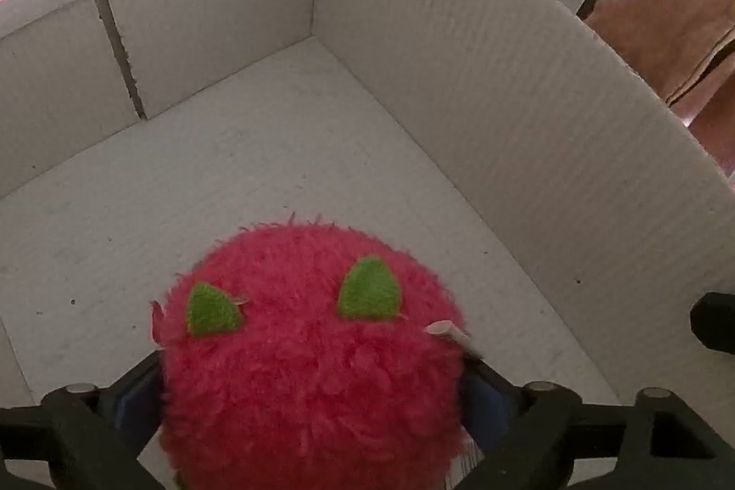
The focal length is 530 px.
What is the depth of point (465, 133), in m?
0.199
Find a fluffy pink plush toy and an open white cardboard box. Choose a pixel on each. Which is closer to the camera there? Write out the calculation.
Fluffy pink plush toy: pixel (308, 369), depth ~ 11.2 cm
Open white cardboard box: pixel (492, 62), depth ~ 16.4 cm
Depths: 11.2 < 16.4
Closer: fluffy pink plush toy
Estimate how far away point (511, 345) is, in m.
0.199
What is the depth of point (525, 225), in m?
0.195
